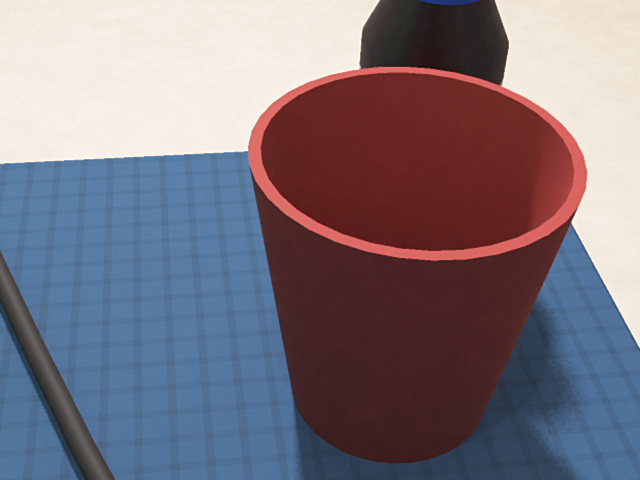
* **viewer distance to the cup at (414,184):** 281 mm
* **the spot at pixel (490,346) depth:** 237 mm
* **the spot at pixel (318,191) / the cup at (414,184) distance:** 28 mm
